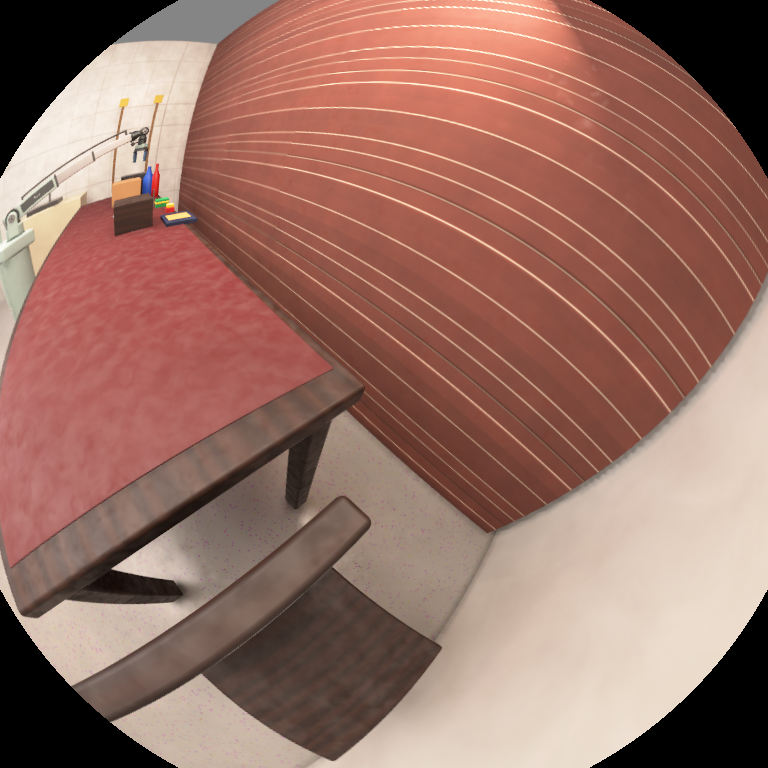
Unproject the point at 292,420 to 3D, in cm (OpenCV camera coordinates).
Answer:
(-14.6, 5.8, 39.9)

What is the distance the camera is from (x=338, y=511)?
19.6 cm

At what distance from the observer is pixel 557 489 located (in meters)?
0.828

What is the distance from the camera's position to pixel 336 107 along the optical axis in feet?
2.183

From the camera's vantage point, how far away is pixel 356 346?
46.42 inches

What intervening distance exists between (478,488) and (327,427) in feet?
2.721

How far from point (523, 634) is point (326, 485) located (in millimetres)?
975

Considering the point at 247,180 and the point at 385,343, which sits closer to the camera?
the point at 385,343

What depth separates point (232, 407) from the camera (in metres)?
0.368

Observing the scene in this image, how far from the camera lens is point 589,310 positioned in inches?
22.19

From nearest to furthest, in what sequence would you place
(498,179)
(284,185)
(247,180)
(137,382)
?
(137,382) < (498,179) < (284,185) < (247,180)

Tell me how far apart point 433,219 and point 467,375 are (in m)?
0.552

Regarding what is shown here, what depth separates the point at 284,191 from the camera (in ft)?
3.405

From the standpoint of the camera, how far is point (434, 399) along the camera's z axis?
1.036 metres

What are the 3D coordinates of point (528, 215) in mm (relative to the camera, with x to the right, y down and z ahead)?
(409, -477, 557)

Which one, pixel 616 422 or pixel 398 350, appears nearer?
pixel 616 422

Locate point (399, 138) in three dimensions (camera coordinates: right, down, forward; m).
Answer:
(0.054, -0.863, 0.635)

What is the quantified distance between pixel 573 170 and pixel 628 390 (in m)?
0.660

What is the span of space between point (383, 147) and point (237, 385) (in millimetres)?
944

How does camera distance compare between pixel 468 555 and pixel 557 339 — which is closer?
pixel 557 339

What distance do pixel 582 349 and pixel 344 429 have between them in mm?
1122

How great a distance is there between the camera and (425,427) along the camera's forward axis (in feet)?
3.695

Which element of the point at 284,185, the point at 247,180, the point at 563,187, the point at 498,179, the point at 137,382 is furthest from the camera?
the point at 247,180
